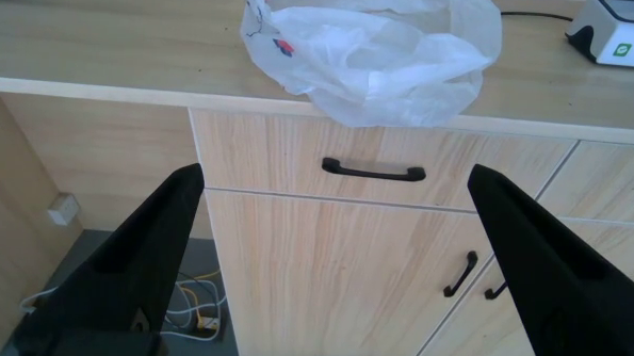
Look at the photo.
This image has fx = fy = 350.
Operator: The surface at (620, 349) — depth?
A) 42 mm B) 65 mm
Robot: B
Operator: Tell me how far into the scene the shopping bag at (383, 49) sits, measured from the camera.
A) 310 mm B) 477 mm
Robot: A
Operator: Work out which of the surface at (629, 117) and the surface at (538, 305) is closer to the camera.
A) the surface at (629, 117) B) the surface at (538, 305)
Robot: B
